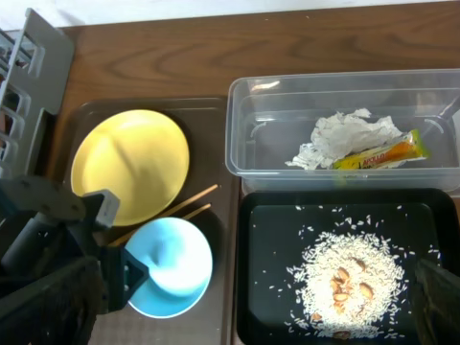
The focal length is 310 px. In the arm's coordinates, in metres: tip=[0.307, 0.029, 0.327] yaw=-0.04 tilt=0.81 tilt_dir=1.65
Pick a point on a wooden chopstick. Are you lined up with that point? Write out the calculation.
Wooden chopstick: pixel (210, 190)
Where the gripper would land if lowered straight down: (283, 291)
Offset right in the image ≈ -0.103 m
Offset up in the image ≈ 0.138 m
Image right, in the arm's axes = (cos(yaw), sin(yaw)) = (cos(-0.04), sin(-0.04)) = (0.999, -0.040)
Image up, in the arm's axes = (-sin(yaw), cos(yaw)) = (0.040, 0.999)
Move = offset right · image right + offset up · image up = -0.103 · (0.999, -0.040) + 0.138 · (0.040, 0.999) = (-0.097, 0.142) m
Goal = tip + move = (0.307, 0.029) + (-0.097, 0.142) = (0.210, 0.171) m
Distance to move = √((-0.097)² + 0.142²) = 0.172 m
Lined up (within 0.02 m)? 0.172 ≥ 0.02, so no
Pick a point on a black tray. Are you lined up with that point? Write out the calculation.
Black tray: pixel (269, 243)
Where the gripper would land if lowered straight down: (283, 291)
Offset right in the image ≈ -0.016 m
Offset up in the image ≈ 0.060 m
Image right, in the arm's axes = (cos(yaw), sin(yaw)) = (cos(-0.04), sin(-0.04)) = (0.999, -0.040)
Image up, in the arm's axes = (-sin(yaw), cos(yaw)) = (0.040, 0.999)
Move = offset right · image right + offset up · image up = -0.016 · (0.999, -0.040) + 0.060 · (0.040, 0.999) = (-0.014, 0.061) m
Goal = tip + move = (0.307, 0.029) + (-0.014, 0.061) = (0.293, 0.090) m
Distance to move = √((-0.014)² + 0.061²) = 0.063 m
Lined up (within 0.02 m)? 0.063 ≥ 0.02, so no
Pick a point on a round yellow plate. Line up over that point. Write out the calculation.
Round yellow plate: pixel (131, 162)
Where the gripper would land if lowered straight down: (283, 291)
Offset right in the image ≈ -0.230 m
Offset up in the image ≈ 0.187 m
Image right, in the arm's axes = (cos(yaw), sin(yaw)) = (cos(-0.04), sin(-0.04)) = (0.999, -0.040)
Image up, in the arm's axes = (-sin(yaw), cos(yaw)) = (0.040, 0.999)
Move = offset right · image right + offset up · image up = -0.230 · (0.999, -0.040) + 0.187 · (0.040, 0.999) = (-0.222, 0.196) m
Goal = tip + move = (0.307, 0.029) + (-0.222, 0.196) = (0.085, 0.225) m
Distance to move = √((-0.222)² + 0.196²) = 0.296 m
Lined up to begin with (within 0.02 m)? 0.296 ≥ 0.02, so no
